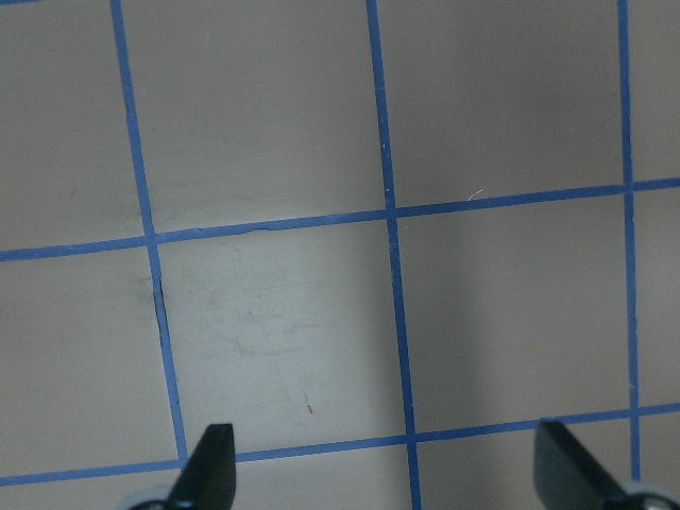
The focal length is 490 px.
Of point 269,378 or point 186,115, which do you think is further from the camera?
point 269,378

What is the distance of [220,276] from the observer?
495 mm

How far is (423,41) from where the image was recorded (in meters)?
0.473

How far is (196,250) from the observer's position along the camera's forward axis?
1.611 ft

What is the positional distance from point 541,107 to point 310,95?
0.227 metres

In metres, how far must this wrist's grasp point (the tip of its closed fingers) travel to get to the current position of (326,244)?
0.342

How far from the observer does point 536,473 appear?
0.475ft

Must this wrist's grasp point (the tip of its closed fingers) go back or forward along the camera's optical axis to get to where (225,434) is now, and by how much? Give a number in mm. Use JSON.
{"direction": "back", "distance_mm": 23}

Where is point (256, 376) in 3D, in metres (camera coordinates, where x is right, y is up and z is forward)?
(-0.091, -0.127, 0.508)

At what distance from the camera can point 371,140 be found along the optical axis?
48.3 centimetres

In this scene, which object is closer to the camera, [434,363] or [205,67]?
[205,67]

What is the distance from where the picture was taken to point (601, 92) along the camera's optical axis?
1.583 feet

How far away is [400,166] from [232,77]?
0.602ft

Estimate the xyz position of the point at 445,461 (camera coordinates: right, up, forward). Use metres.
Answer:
(0.108, -0.222, 0.525)

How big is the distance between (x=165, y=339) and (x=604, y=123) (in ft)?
1.609

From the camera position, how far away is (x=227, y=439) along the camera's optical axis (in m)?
0.138

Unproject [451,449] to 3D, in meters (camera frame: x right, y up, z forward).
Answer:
(0.113, -0.208, 0.523)

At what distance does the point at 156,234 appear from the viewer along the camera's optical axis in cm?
48.8

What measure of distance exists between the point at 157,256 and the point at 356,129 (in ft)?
0.769

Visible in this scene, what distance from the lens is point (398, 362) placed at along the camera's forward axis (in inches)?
20.09

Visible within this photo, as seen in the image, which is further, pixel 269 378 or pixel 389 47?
pixel 269 378

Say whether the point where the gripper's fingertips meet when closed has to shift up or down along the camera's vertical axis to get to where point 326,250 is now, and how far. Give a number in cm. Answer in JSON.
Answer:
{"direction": "up", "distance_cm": 6.3}

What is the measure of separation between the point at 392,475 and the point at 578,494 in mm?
444

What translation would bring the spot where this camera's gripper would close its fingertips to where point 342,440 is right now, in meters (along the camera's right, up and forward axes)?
(-0.014, -0.138, 0.358)

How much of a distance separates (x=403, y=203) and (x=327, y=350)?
169mm
